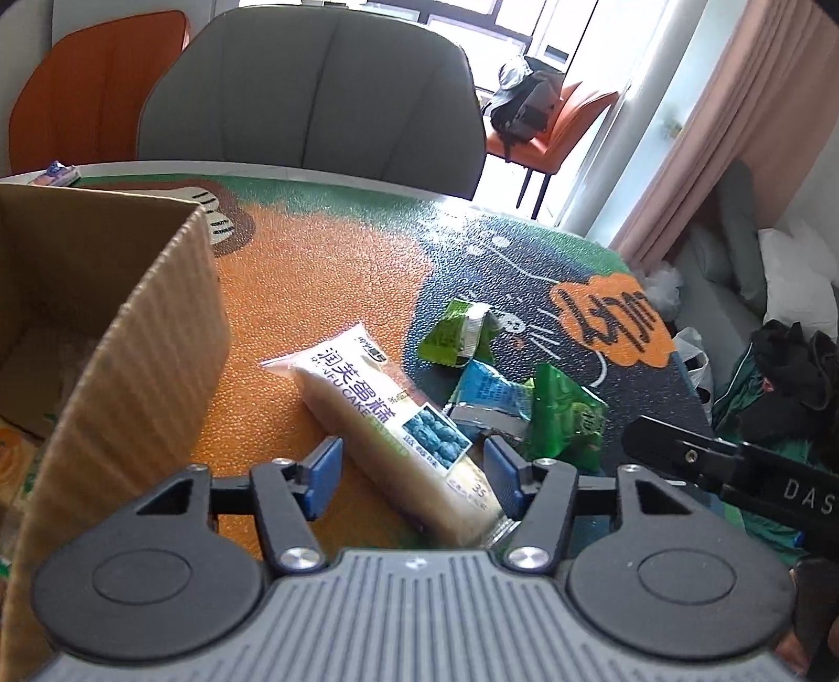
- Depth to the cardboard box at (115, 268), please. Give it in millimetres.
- about 137 mm
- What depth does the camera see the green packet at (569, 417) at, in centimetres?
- about 19.7 cm
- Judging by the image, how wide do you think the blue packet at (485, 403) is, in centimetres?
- about 4.3 cm
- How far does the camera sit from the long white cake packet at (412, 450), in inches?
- about 6.4 in
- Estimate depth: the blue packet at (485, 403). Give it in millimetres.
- about 194 mm
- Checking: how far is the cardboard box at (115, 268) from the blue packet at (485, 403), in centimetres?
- about 19.2 cm
